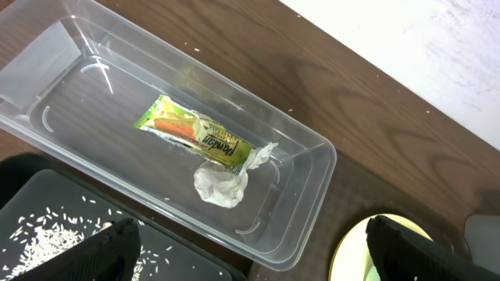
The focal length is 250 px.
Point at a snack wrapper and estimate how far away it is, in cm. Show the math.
Pixel: (180, 124)
Endpoints: (148, 110), (248, 157)
Apparent size = √((248 − 148)² + (157 − 110)²) = 110 px
Actual size ≈ 13.6 cm
Depth = focal length × actual size ÷ apparent size = 250 × 13.6 ÷ 110 = 30.9 cm
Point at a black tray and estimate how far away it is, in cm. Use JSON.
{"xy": [41, 186], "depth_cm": 26.8}
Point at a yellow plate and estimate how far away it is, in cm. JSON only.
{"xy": [351, 264], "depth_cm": 32.6}
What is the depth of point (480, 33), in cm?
33.1
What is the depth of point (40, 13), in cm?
23.2
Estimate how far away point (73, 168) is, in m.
0.281
